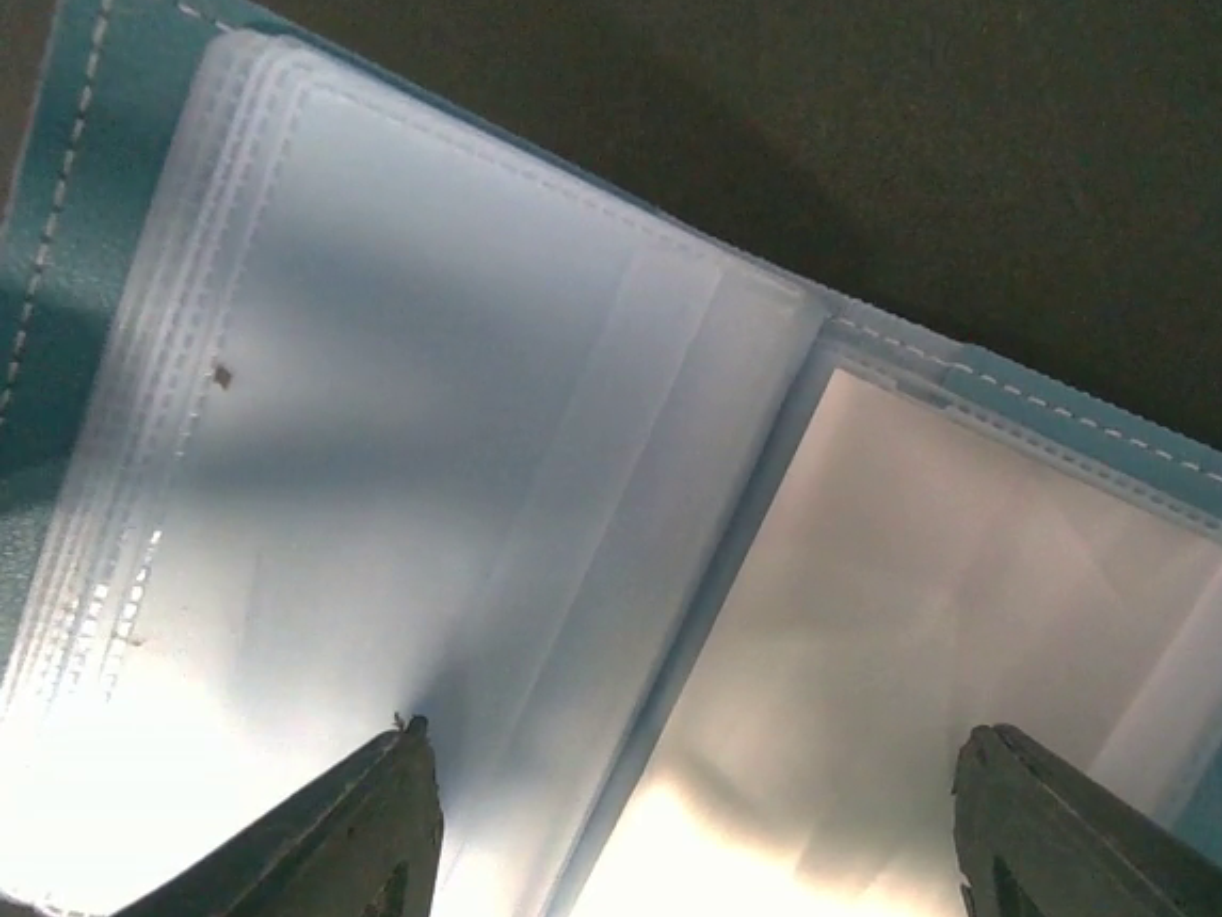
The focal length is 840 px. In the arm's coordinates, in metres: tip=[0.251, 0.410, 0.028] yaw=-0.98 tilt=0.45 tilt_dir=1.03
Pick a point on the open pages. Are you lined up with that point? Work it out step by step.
Open pages: at (427, 457)
Spot straight below the gripper: (713, 740)
Offset right in the image ≈ -0.030 m
Offset up in the image ≈ 0.037 m
Image right, in the arm's axes = (cos(yaw), sin(yaw)) = (cos(-0.98), sin(-0.98)) = (0.557, -0.830)
Image up, in the arm's axes = (-sin(yaw), cos(yaw)) = (0.830, 0.557)
Move = offset right × image right + offset up × image up = -0.030 × (0.557, -0.830) + 0.037 × (0.830, 0.557) = (0.014, 0.046) m
New position = tip + move = (0.251, 0.410) + (0.014, 0.046) = (0.265, 0.456) m
Length of the move = √(0.014² + 0.046²) = 0.048 m
Lined up (within 0.02 m)? 0.048 ≥ 0.02, so no
